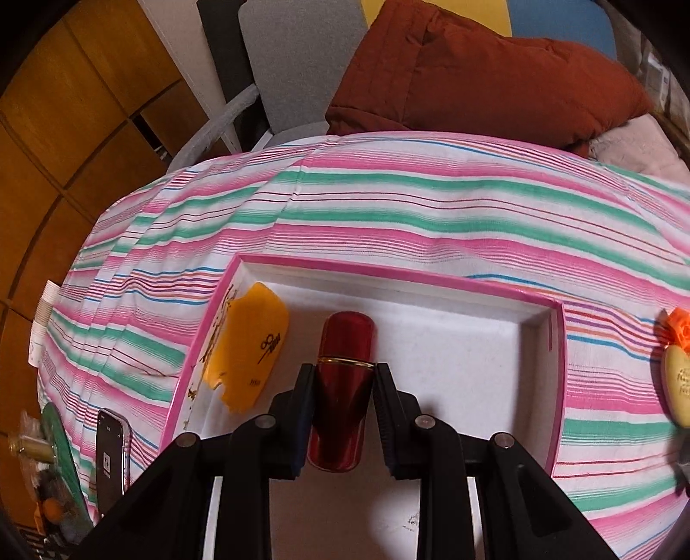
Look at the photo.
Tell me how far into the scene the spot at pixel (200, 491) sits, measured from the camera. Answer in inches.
2.0 inches
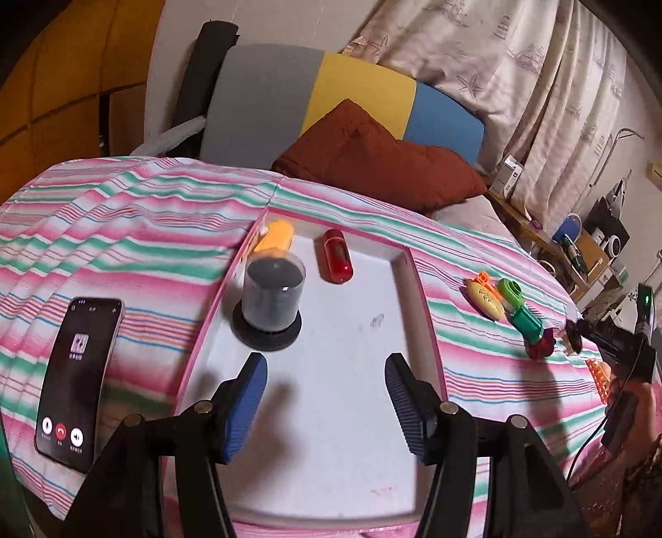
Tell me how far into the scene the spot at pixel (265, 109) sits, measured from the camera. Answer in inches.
29.3 inches
